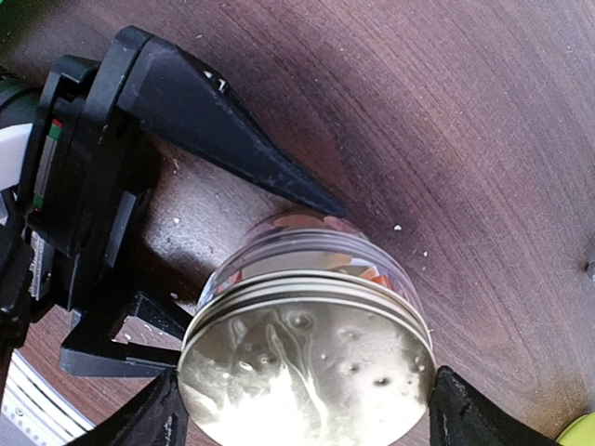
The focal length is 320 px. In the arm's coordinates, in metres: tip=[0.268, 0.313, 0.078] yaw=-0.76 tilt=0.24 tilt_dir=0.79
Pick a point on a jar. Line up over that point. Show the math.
Jar: at (307, 348)
Going straight down, the gripper lands at: (307, 389)
Error right in the image: about 0.001 m
Error up in the image: about 0.023 m
Image right, in the arm's axes = (cos(yaw), sin(yaw)) = (cos(-0.76), sin(-0.76)) = (0.725, -0.689)
Image up, in the arm's axes = (-sin(yaw), cos(yaw)) = (0.689, 0.725)
Move = error right * image right + error up * image up = 0.001 * (0.725, -0.689) + 0.023 * (0.689, 0.725) = (0.017, 0.016) m
New position = tip + move = (0.268, 0.313) + (0.017, 0.016) = (0.285, 0.329) m
Length of the move = sqrt(0.017^2 + 0.016^2) = 0.023 m
Lined up to begin with (within 0.02 m)? 0.023 >= 0.02, so no
